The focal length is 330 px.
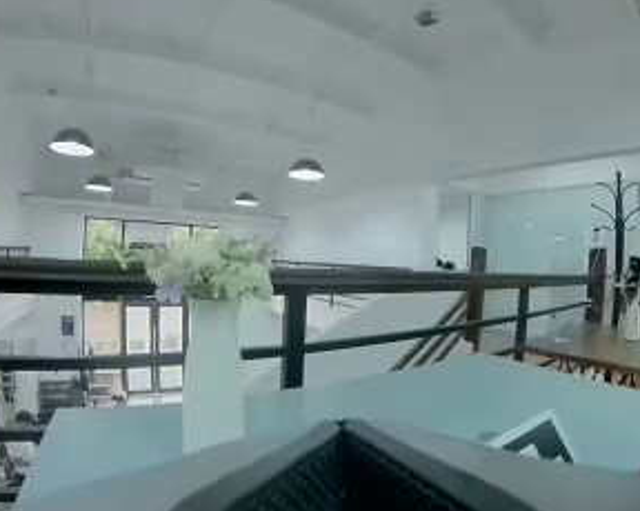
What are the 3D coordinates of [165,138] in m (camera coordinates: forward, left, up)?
(5.669, 2.818, 2.130)

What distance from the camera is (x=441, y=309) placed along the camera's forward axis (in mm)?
3489

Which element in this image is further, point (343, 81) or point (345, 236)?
point (345, 236)

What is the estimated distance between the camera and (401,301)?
124.57 inches

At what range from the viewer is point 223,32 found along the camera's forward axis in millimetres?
3592

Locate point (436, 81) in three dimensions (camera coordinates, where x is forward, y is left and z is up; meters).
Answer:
(4.308, -1.640, 2.493)

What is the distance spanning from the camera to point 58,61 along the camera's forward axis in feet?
11.455

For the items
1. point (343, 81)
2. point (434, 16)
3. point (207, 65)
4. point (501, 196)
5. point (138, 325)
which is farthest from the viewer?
point (138, 325)

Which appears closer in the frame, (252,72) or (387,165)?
(252,72)

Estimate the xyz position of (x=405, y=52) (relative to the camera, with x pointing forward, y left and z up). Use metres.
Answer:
(3.761, -1.053, 2.558)

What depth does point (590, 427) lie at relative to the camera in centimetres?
50.3

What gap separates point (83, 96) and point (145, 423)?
18.542ft

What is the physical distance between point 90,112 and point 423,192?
18.109 feet

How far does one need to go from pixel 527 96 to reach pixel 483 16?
103.5cm

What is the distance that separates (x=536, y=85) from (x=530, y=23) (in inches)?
28.82

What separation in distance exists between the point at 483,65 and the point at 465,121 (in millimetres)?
770

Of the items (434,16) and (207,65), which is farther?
(207,65)

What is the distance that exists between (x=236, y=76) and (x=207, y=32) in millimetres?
786

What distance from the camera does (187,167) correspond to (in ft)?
20.159

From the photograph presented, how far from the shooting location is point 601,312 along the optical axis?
2.293 m

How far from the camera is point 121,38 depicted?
11.210 feet

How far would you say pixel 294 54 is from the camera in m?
4.039

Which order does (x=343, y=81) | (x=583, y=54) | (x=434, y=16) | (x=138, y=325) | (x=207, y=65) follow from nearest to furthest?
1. (x=434, y=16)
2. (x=583, y=54)
3. (x=207, y=65)
4. (x=343, y=81)
5. (x=138, y=325)
